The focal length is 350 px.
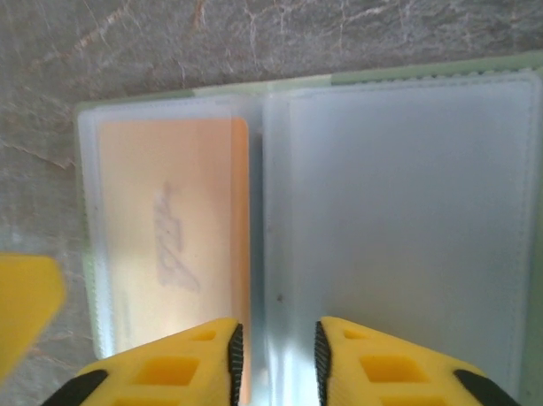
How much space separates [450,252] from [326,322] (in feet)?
0.110

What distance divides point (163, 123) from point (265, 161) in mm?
34

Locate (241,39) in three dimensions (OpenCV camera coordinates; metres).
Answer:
(-0.009, -0.048, 0.100)

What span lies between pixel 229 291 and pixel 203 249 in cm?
1.5

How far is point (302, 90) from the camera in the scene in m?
0.090

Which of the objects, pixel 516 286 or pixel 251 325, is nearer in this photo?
pixel 516 286

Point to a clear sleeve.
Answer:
(407, 223)

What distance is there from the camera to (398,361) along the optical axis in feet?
0.229

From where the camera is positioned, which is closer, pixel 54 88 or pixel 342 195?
pixel 342 195

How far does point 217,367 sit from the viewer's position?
6.7 centimetres

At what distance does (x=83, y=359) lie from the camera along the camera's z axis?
158mm

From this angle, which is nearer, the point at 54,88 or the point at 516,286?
the point at 516,286

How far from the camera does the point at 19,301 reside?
9.3cm

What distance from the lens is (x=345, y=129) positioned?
8.6 centimetres

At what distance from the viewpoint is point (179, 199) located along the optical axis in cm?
10.4

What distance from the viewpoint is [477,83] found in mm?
75

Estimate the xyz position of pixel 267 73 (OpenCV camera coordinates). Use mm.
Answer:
(-1, -37, 98)

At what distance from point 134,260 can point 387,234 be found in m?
0.083
